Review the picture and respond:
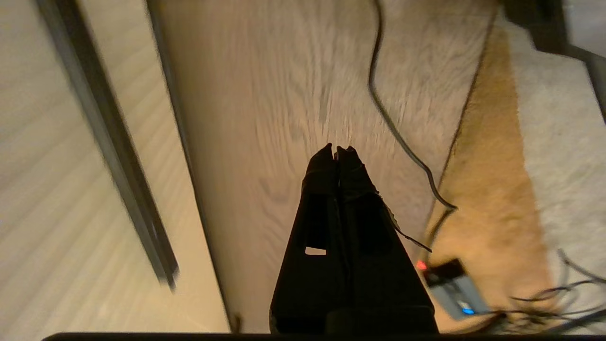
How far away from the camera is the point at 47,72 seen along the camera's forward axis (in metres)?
0.191

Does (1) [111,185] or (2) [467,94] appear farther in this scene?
(2) [467,94]

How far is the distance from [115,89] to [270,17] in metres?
0.250

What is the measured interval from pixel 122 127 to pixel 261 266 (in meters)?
0.586

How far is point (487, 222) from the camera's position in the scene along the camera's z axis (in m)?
0.696

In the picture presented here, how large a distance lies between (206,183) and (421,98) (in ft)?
1.393

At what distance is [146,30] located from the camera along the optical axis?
320mm

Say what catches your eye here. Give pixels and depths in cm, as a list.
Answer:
- wooden floor (284, 95): 50.2 cm

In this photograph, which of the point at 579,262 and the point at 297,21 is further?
the point at 579,262

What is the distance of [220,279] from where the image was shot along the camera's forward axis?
0.797 meters

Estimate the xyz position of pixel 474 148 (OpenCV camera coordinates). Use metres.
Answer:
(0.319, -0.048, 0.572)

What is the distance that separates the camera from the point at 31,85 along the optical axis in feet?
0.593

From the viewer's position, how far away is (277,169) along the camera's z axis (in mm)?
593

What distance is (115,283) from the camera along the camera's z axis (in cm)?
27.0

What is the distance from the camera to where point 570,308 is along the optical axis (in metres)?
0.891

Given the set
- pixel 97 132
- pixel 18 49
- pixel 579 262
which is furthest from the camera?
pixel 579 262

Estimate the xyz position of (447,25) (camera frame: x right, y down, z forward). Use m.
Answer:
(0.209, -0.216, 0.443)

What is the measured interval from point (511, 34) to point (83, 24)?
52.8cm
